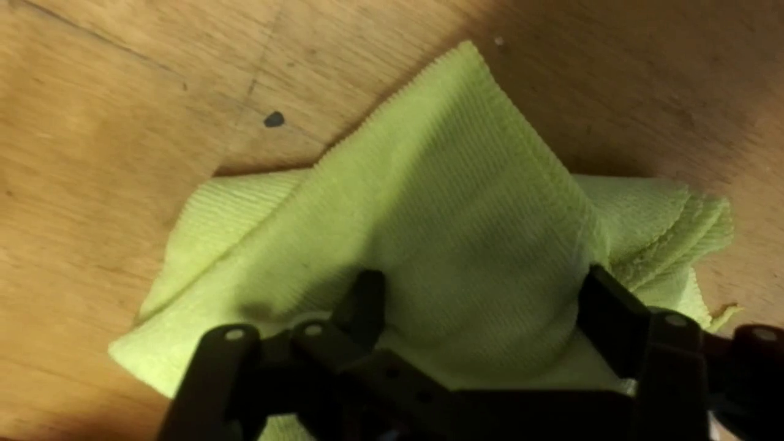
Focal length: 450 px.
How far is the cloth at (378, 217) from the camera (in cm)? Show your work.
Real span ≈ 18.6 cm
Edges: (178, 221), (728, 212)
Apparent span = √((728 − 178)² + (221 − 212)²) = 550 px
Distance from the camera = focal length × real span ÷ apparent span = 450 × 18.6 ÷ 550 = 15.2 cm
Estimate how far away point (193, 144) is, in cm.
14.7
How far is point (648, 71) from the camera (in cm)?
15.3
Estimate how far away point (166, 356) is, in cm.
15.1
